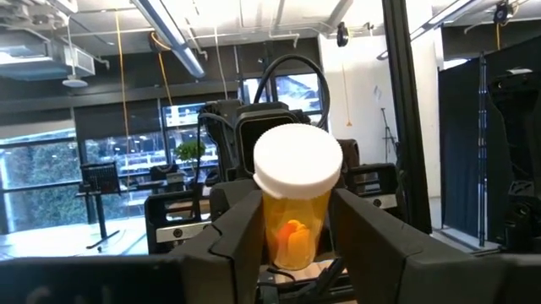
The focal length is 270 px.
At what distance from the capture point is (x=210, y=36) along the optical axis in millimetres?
4249

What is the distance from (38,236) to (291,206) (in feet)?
16.97

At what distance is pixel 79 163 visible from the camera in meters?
4.15

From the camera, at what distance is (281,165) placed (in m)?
0.08

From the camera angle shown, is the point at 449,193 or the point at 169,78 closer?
the point at 449,193

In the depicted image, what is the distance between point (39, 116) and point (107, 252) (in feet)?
8.21

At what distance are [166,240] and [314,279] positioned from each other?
1.573 ft

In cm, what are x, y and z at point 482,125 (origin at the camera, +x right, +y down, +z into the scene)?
(193.7, -27.1, 251.2)

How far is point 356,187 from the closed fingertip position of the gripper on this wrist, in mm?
116

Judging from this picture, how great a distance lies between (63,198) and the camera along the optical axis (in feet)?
13.46

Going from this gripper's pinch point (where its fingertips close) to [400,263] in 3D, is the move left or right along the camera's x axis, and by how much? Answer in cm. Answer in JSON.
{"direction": "right", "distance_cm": 1.8}

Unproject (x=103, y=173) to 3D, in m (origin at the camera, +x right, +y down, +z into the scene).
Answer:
(-2.333, 0.261, 3.732)

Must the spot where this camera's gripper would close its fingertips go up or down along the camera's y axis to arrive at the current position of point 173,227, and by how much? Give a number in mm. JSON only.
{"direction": "down", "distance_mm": 31}

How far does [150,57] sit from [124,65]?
418 millimetres

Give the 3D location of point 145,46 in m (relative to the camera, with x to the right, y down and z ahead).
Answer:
(-1.985, -1.678, 4.228)

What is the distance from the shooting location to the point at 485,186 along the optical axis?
2.50 m

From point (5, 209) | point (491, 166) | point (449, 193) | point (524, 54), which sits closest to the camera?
point (524, 54)

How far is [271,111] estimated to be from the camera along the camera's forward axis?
22.1 centimetres

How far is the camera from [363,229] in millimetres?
78

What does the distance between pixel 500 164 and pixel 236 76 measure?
11.901 feet

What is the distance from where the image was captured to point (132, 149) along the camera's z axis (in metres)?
4.23

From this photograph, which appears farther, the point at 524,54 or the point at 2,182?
the point at 2,182

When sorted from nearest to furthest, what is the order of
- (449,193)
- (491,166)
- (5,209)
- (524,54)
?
(524,54) → (491,166) → (449,193) → (5,209)

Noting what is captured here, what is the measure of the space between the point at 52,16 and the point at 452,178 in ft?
15.58

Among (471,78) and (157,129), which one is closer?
(471,78)

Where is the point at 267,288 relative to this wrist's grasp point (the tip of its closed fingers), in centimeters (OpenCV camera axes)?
(-2.2, 25.2, 44.3)

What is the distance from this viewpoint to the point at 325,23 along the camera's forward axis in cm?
428.2
